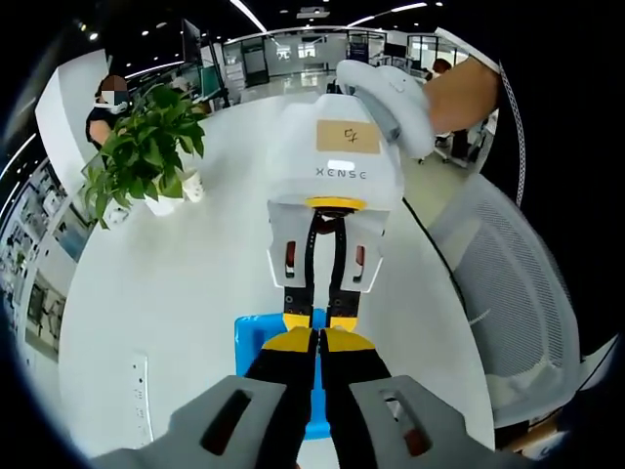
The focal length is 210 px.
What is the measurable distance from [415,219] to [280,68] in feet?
18.77

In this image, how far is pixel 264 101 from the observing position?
3.933 ft

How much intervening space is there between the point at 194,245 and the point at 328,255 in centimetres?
28.9

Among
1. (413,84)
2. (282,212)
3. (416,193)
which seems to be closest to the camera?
(413,84)

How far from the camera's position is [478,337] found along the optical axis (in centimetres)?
24.6

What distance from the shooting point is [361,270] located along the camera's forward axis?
147 mm

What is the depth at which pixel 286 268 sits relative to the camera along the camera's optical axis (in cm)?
14.9

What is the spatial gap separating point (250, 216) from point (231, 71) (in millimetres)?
5726

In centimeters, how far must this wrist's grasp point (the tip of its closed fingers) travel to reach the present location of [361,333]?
18.5

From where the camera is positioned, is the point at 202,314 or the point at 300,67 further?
the point at 300,67

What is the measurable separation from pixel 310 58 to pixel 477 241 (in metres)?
5.83

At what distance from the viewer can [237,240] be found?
395mm

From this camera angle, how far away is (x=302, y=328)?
0.11m

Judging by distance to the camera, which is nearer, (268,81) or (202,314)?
(202,314)

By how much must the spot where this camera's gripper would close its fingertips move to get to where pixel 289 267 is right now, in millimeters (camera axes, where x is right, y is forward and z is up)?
(-24, 33, 35)

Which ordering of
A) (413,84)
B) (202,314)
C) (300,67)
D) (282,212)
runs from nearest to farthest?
(413,84), (282,212), (202,314), (300,67)

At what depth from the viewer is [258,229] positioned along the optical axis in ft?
1.35

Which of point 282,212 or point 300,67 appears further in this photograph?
point 300,67

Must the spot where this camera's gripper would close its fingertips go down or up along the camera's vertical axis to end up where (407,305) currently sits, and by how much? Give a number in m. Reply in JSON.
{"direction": "down", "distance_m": 0.051}

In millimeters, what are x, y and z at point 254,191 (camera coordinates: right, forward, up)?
(-158, 495, 111)

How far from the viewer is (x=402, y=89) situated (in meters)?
0.07

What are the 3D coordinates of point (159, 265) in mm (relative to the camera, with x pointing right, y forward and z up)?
(-355, 363, -68)

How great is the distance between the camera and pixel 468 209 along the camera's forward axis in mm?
302

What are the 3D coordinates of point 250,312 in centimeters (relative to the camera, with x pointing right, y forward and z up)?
(-10.6, 29.9, -12.2)

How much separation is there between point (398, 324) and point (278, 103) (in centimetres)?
132.9

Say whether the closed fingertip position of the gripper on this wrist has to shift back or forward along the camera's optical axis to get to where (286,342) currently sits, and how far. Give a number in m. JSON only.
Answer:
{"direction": "back", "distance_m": 0.026}

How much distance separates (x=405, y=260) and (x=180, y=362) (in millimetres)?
430
